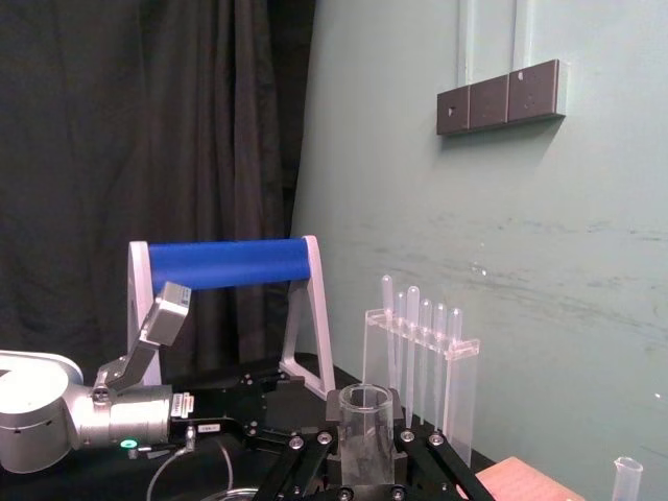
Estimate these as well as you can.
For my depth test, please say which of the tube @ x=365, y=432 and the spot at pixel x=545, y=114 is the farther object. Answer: spot at pixel x=545, y=114
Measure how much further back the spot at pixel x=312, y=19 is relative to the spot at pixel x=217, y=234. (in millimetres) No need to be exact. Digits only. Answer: 213
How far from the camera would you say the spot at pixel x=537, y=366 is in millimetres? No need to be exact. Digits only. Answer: 765
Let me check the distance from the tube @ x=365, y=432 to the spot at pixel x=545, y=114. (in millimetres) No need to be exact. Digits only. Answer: 710
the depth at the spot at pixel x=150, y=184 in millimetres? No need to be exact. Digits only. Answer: 1148
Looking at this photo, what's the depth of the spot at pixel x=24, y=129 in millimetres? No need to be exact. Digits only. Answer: 1031
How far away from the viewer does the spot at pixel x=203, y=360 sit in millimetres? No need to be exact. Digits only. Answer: 1111
